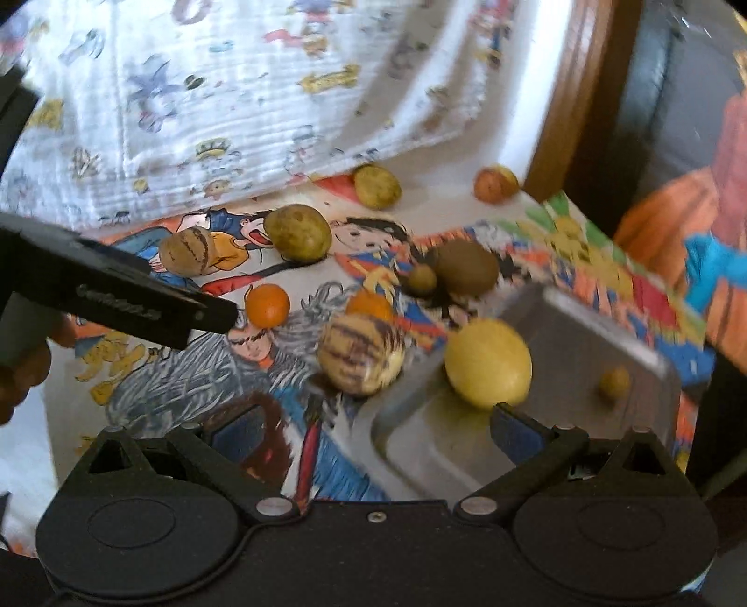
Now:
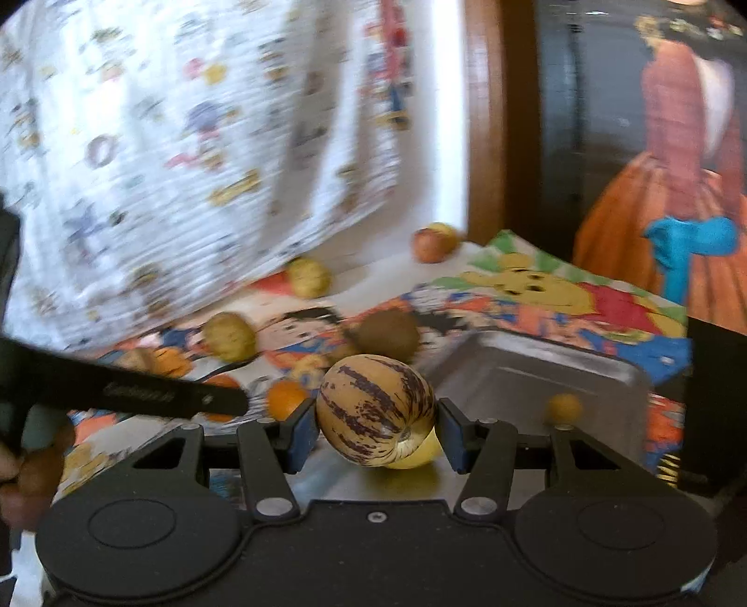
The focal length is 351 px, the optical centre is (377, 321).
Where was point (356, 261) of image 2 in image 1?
[422, 181]
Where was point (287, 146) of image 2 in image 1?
[389, 52]
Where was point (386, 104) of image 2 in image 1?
[489, 40]
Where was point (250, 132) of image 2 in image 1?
[358, 27]
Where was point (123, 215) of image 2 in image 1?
[200, 80]
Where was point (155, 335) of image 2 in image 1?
[204, 216]
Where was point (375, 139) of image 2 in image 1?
[471, 70]
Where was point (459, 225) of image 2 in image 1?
[521, 174]
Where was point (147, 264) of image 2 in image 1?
[216, 137]
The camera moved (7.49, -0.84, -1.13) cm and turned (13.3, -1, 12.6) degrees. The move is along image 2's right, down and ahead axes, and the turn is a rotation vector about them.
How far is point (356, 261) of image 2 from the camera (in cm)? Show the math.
Match in image 1: (422, 181)
Lens distortion: too large to triangulate
Estimated depth: about 58.4 cm
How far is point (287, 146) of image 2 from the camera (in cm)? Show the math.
Match in image 1: (389, 52)
Lens distortion: too large to triangulate
Estimated depth: about 39.4 cm
